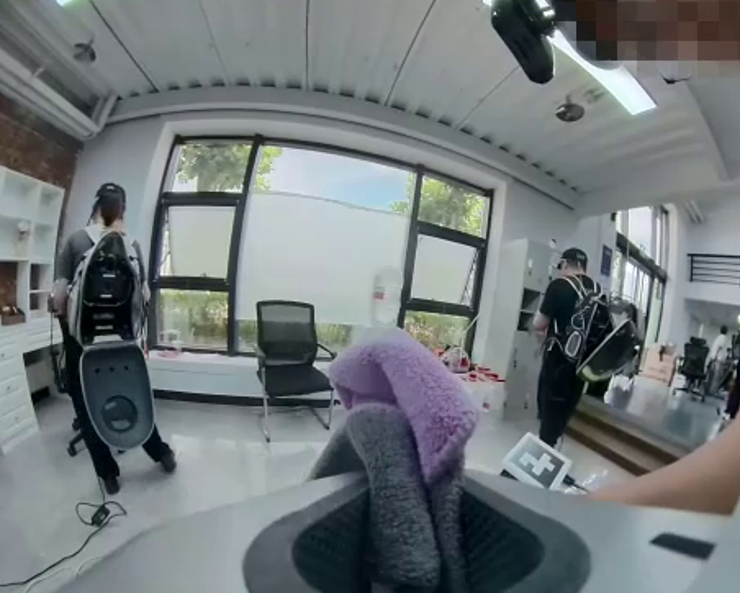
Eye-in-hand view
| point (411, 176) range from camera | 2.73 m |
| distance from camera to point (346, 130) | 2.27 m |
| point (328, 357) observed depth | 2.57 m |
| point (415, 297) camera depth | 2.73 m |
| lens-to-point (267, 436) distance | 1.61 m |
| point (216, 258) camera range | 2.42 m |
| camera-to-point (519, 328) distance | 2.15 m |
